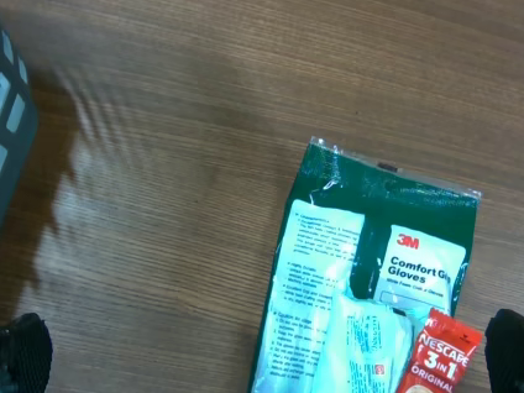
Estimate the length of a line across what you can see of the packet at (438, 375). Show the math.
True size ≈ 2.7 cm
Edge pixels: (411, 362), (455, 384)
Apparent size = √((455 - 411)² + (384 - 362)²) = 49 px
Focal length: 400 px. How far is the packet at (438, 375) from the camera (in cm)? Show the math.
Distance = focal length · true size / apparent size = 400 · 2.7 / 49 = 22.0 cm
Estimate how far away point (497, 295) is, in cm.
30.1
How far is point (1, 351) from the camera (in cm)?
7.7
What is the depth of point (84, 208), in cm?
27.3
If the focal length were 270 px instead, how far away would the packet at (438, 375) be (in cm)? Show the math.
Distance = focal length · true size / apparent size = 270 · 2.7 / 49 = 14.9 cm
